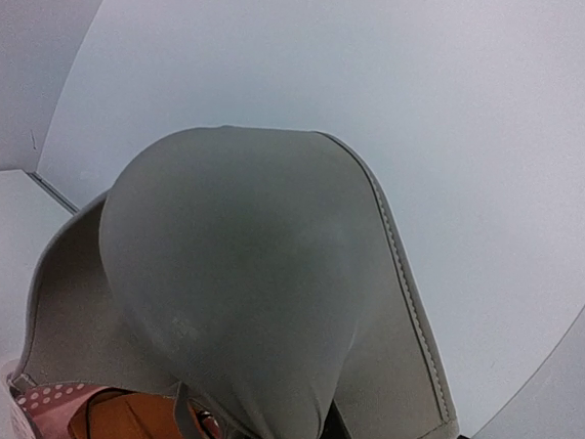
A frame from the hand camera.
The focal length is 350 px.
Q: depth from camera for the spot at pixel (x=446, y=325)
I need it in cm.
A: 56.1 cm
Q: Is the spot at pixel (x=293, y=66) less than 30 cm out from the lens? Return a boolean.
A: false
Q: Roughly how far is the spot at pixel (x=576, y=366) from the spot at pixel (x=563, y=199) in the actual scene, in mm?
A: 297 mm
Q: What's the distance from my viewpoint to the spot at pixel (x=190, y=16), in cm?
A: 58.0 cm
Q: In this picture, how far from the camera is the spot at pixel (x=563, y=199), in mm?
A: 487 mm
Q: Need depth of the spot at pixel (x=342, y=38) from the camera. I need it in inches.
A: 21.0 in
